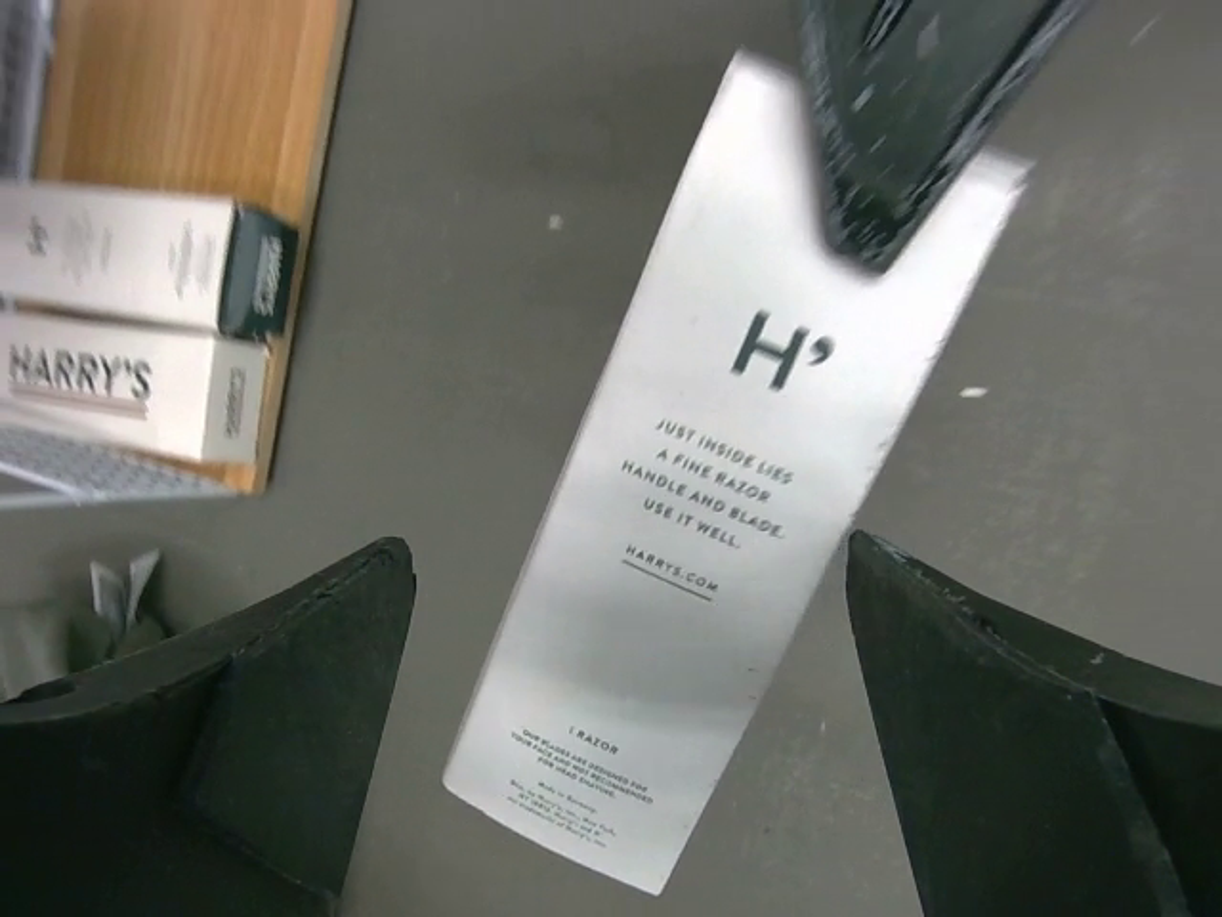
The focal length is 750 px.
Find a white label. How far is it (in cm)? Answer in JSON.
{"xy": [766, 373], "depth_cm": 14.1}
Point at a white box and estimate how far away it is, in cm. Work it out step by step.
Location: (155, 390)
Endpoints: (120, 444), (135, 327)
Apparent size = sqrt((135 - 120)**2 + (444 - 327)**2) = 118 px
Actual size ~ 5.5 cm
Distance = focal length * actual size / apparent size = 750 * 5.5 / 118 = 35.0 cm
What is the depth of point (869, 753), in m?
0.29
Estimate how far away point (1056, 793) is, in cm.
7.5
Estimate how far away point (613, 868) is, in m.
0.16
